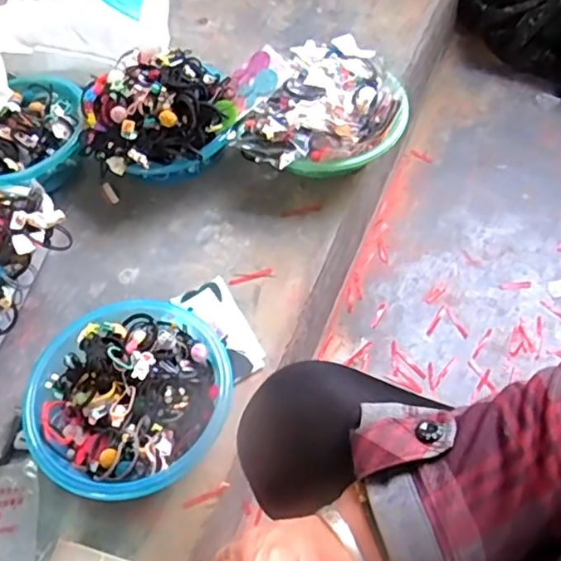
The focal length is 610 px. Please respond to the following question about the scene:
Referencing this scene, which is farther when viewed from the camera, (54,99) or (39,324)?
(54,99)

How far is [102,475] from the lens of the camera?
63.9cm

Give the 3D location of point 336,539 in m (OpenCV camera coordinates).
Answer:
(0.034, 0.158, 0.372)

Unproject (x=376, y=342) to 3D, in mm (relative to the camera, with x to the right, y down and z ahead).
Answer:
(153, 99, 990)

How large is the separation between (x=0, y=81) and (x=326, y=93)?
0.49 metres

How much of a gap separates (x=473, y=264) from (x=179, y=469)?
0.64 m

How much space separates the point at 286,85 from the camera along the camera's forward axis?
0.87 metres

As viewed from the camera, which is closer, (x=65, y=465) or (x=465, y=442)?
(x=465, y=442)

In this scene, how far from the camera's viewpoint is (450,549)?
1.171 feet

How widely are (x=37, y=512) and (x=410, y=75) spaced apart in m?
0.91

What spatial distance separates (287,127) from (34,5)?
0.48 m

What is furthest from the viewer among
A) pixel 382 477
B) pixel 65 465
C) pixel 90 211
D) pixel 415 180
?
pixel 415 180

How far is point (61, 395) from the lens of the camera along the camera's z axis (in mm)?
692

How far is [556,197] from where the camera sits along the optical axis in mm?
1121

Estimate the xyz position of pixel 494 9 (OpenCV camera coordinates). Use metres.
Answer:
(0.431, -0.548, 1.262)

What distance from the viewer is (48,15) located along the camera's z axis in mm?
957

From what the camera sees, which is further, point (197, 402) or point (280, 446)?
point (197, 402)

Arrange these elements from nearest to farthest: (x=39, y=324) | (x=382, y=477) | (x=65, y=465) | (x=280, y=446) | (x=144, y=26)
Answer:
1. (x=382, y=477)
2. (x=280, y=446)
3. (x=65, y=465)
4. (x=39, y=324)
5. (x=144, y=26)

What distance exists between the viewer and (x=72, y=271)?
854mm

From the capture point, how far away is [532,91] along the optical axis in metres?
1.28

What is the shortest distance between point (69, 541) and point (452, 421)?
0.46m

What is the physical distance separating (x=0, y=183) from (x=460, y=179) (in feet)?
2.60

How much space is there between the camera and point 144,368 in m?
0.67
